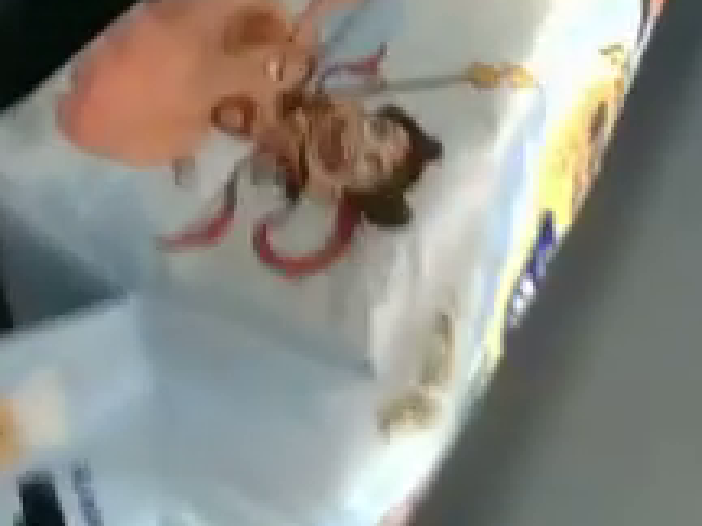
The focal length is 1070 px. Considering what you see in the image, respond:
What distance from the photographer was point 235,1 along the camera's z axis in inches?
7.46

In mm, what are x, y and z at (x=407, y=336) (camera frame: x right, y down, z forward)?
(8, 11, 155)

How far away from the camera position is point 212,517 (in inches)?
7.41

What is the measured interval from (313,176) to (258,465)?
4.6 cm

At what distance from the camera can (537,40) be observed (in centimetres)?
18.5

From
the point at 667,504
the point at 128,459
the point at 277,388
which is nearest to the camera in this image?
the point at 277,388

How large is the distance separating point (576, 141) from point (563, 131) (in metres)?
0.014

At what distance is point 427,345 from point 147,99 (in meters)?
0.062

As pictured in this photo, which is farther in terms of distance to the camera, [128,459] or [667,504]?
[667,504]

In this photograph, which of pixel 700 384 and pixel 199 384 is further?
pixel 700 384

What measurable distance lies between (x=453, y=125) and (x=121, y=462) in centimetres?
8.0

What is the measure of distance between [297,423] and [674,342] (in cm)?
15.3

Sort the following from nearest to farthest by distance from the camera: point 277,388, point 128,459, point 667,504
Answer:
point 277,388
point 128,459
point 667,504

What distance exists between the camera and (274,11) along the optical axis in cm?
18.7

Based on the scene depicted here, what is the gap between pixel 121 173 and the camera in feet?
0.534

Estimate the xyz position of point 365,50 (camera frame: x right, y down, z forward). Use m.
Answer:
(0.002, -0.036, 0.181)

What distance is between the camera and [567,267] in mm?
292

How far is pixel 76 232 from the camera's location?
0.156 meters

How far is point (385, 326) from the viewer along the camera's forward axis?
5.93 inches

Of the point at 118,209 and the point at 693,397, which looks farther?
the point at 693,397

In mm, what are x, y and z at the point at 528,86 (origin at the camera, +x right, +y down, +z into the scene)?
(29, -29, 180)

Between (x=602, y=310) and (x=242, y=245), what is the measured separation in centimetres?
15.4

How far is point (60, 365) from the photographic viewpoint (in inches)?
5.86
